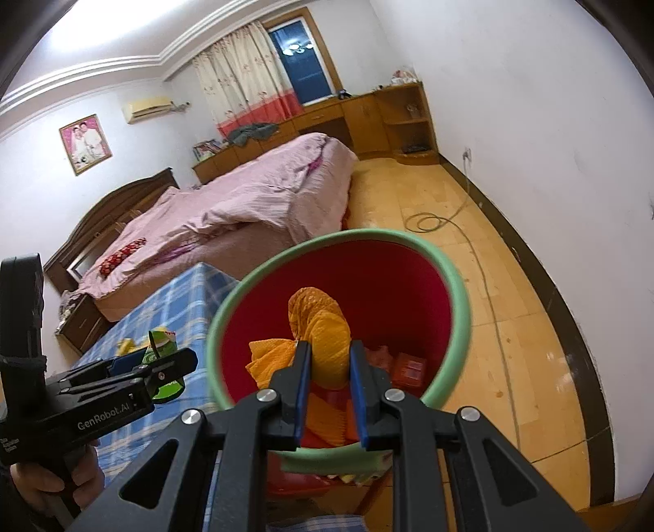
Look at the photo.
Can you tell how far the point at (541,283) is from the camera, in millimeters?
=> 677 mm
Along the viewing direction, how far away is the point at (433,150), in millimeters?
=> 1949 mm
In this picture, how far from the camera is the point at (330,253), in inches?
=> 12.0 in
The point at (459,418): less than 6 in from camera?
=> yes
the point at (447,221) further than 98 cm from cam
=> yes
